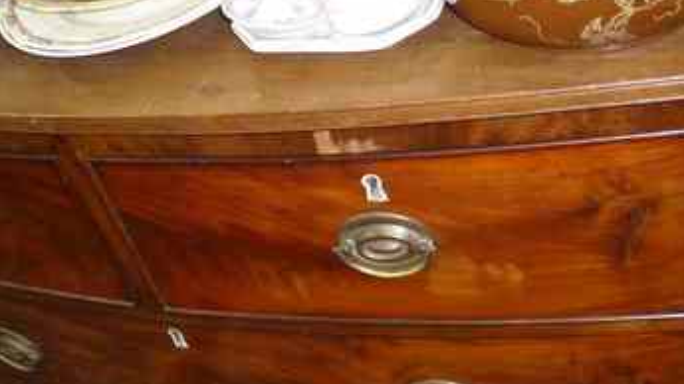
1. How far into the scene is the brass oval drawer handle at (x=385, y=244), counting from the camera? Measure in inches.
61 inches
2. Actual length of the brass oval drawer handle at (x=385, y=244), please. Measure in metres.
0.09 metres
